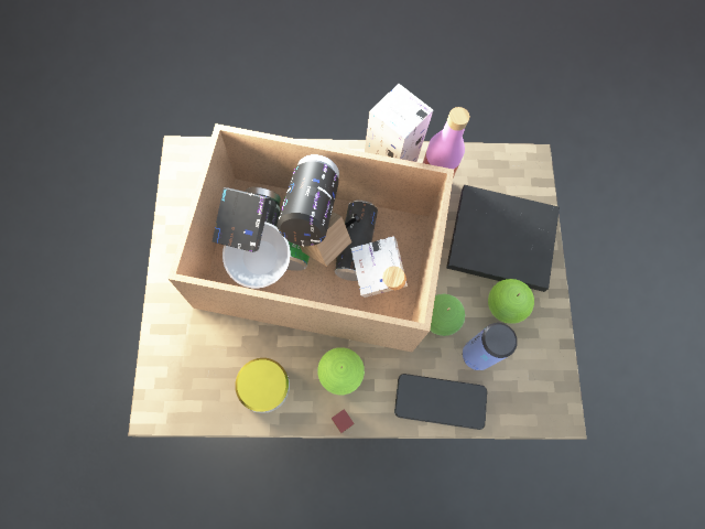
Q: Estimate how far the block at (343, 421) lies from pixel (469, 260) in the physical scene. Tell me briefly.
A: It's about 350 mm.
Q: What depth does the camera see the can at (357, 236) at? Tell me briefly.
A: Estimated at 973 mm.
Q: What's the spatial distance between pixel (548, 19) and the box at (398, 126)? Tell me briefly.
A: Roughly 1734 mm in a straight line.
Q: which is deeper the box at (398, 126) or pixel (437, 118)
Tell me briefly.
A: Probably pixel (437, 118).
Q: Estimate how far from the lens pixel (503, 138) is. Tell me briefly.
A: That's 2097 mm.
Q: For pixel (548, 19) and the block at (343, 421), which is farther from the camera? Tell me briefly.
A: pixel (548, 19)
